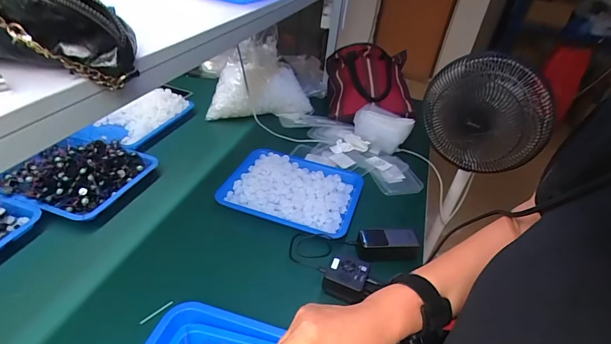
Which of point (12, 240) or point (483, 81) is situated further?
point (483, 81)

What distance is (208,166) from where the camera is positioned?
3.278 ft

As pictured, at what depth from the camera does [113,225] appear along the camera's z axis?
2.559 feet

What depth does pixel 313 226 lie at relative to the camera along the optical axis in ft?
2.62

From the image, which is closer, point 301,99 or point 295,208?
point 295,208

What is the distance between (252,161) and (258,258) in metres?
0.28

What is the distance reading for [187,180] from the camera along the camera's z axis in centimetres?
94.5

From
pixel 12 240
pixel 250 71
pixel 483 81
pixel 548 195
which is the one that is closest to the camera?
pixel 548 195

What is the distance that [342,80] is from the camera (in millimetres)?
1211

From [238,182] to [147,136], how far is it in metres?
0.30

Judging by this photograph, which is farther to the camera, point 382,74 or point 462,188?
point 382,74

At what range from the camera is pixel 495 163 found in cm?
85.5

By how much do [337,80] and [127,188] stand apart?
74.4 centimetres

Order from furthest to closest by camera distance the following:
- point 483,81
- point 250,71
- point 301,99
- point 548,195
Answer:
point 301,99 → point 250,71 → point 483,81 → point 548,195

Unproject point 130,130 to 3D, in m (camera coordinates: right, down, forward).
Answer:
(-0.501, -0.118, 0.984)

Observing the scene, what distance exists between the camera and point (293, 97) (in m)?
1.13

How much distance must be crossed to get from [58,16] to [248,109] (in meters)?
0.77

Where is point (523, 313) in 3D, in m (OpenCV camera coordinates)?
(0.163, 0.107, 0.258)

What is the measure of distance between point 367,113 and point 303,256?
0.49 metres

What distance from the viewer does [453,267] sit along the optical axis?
37.1cm

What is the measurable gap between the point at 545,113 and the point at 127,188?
38.92 inches

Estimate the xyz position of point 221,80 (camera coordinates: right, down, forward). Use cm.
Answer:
(-25.4, -27.6, 103.8)

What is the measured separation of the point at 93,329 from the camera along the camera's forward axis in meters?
0.65
